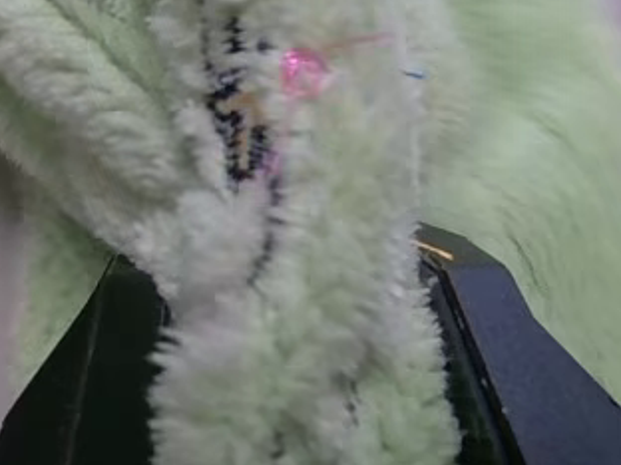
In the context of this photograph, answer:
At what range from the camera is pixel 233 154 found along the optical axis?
2.45 inches

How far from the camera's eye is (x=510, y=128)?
0.114 meters

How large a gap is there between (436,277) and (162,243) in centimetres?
2.3

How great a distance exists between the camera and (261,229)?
6.1 cm

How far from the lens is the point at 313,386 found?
0.197 feet

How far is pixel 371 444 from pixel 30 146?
4.2 cm

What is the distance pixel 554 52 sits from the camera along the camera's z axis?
0.124m

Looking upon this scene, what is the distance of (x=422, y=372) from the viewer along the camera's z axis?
6.4 cm

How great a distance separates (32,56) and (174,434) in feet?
0.120

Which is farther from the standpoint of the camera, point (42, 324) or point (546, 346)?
point (42, 324)

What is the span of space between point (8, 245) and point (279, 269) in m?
0.056

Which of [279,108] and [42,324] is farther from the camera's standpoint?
[42,324]

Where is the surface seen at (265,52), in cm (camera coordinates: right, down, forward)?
(-0.4, -1.5, 6.3)

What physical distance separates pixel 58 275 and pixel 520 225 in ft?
0.196

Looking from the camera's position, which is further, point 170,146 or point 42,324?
point 42,324

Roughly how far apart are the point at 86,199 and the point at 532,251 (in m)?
0.061

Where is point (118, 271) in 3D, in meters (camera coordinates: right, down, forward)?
(-0.016, 0.003, 0.065)

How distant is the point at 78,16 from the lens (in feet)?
0.227

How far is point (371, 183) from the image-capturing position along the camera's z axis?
6.4 centimetres

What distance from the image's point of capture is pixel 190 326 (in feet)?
0.197

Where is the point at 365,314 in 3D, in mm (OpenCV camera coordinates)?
(4, 6, 63)
